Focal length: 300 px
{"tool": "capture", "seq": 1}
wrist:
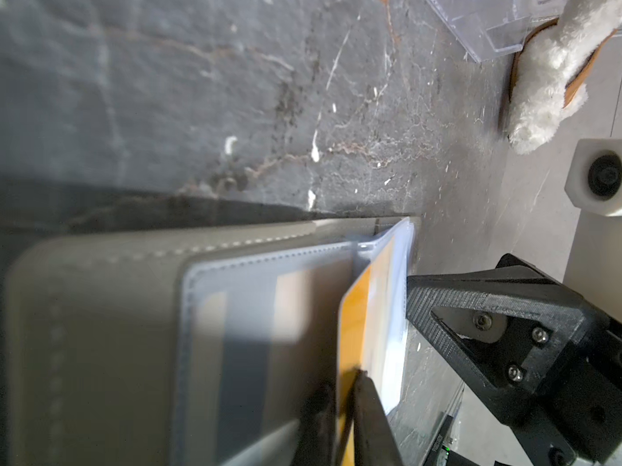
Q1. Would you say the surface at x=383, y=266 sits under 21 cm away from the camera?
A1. yes

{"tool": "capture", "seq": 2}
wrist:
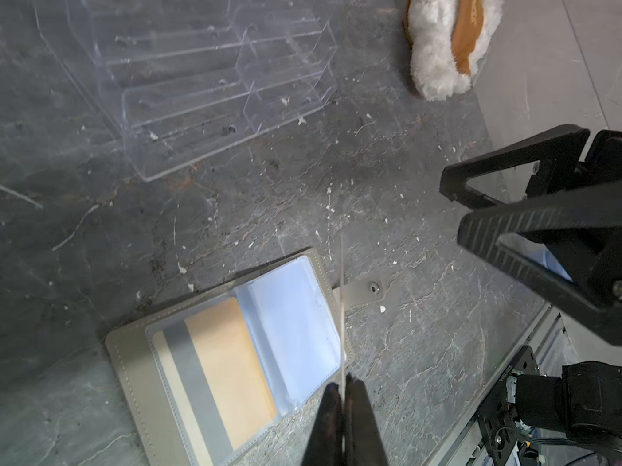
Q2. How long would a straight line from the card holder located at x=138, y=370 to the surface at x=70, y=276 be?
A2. Approximately 6.3 cm.

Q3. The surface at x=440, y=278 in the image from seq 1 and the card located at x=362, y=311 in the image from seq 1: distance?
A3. I'd say 5.7 cm.

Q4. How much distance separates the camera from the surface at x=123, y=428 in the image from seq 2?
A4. It's about 17.9 cm away.

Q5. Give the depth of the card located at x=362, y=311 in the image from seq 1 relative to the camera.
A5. The card located at x=362, y=311 in the image from seq 1 sits about 10.2 cm away.

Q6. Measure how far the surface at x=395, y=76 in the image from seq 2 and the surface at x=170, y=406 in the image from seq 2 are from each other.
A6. approx 45.5 cm

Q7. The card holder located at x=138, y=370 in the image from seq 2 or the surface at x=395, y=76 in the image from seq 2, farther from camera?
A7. The surface at x=395, y=76 in the image from seq 2 sits farther back.

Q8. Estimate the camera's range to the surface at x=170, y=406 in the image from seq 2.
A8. I'd say 19.1 cm.

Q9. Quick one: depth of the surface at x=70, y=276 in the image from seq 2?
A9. Approximately 18.6 cm.

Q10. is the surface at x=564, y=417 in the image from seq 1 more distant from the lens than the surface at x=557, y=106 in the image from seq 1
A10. no

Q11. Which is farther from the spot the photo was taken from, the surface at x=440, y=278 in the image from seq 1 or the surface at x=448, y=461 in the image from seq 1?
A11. My answer is the surface at x=448, y=461 in the image from seq 1.

